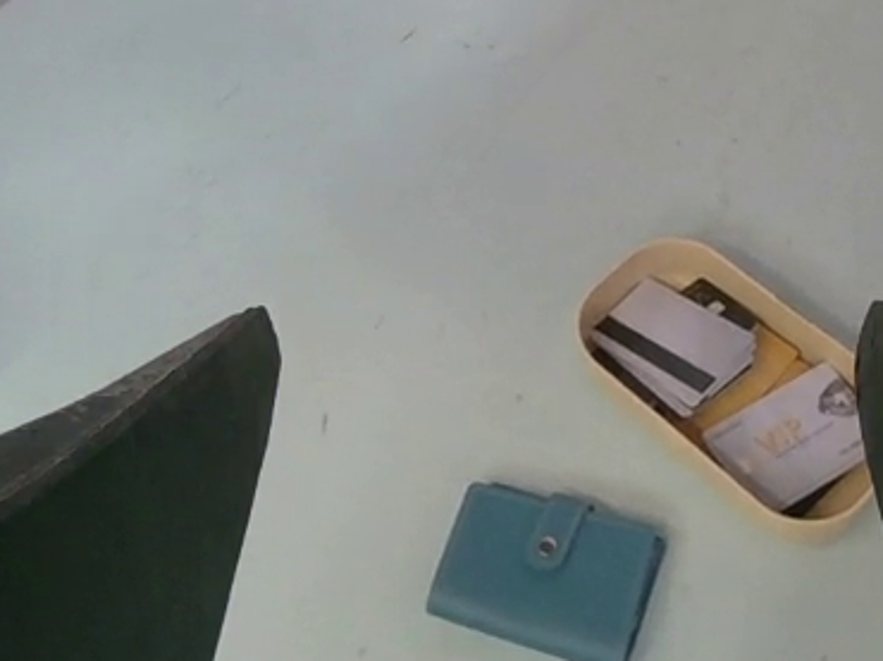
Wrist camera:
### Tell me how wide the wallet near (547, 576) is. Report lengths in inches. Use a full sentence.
For the wallet near (547, 576), the width is 4.2 in.

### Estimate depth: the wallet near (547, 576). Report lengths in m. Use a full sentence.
The wallet near (547, 576) has a depth from the camera of 0.522 m.

